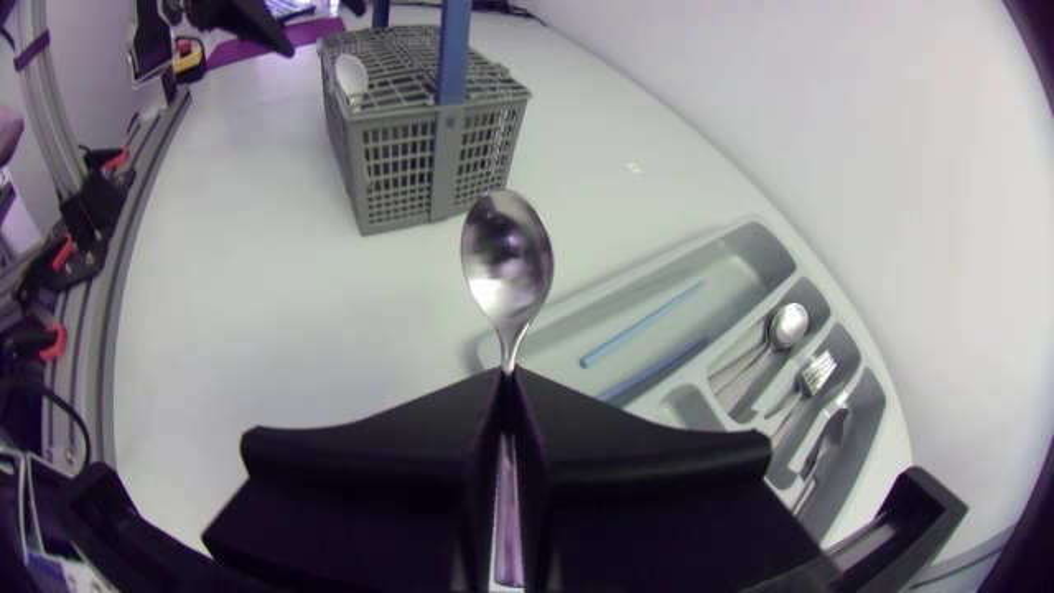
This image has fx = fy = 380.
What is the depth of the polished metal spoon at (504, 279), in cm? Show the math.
Actual size: about 2.4 cm
Edges: (471, 291), (552, 264)
Apparent size = sqrt((552 - 471)^2 + (291 - 264)^2) = 85 px
Depth = focal length * actual size / apparent size = 380 * 2.4 / 85 = 10.7 cm
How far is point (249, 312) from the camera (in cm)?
24.0
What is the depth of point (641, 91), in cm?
68.6
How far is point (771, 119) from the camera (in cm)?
48.4
